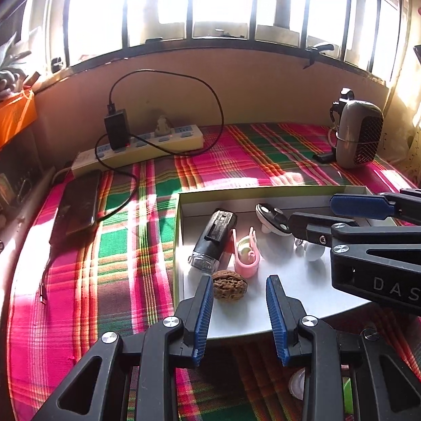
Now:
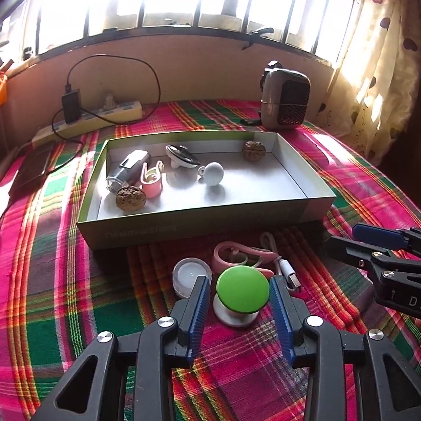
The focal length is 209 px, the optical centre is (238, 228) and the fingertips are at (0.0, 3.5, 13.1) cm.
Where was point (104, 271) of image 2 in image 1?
[207, 375]
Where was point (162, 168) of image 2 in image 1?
[255, 237]
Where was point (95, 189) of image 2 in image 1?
[176, 264]
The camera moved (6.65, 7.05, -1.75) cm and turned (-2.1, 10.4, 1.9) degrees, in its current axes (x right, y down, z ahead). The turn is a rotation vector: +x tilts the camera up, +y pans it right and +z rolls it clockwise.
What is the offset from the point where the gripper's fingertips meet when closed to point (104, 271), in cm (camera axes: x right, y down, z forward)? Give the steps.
Same point in image 1: (207, 375)
Lens distortion: too large to triangulate
Depth ≈ 14.1 cm
Right of the camera ≈ -10.9 cm
Down from the camera ≈ 3.5 cm
Offset = (right, down, depth) − fingertips = (-10.9, 3.5, 14.1) − (0.0, 3.5, 13.1) = (-10.9, 0.0, 1.0) cm
Would closing now pinch that exact spot? no
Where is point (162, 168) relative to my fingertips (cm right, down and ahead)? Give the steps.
Same point in image 1: (255, 237)
Lens distortion: too large to triangulate
Depth ≈ 22.2 cm
Right of the camera ≈ -8.8 cm
Down from the camera ≈ -6.9 cm
Offset = (right, down, depth) − fingertips = (-8.8, -6.9, 22.2) − (0.0, 3.5, 13.1) = (-8.8, -10.4, 9.1) cm
Would closing now pinch that exact spot? no
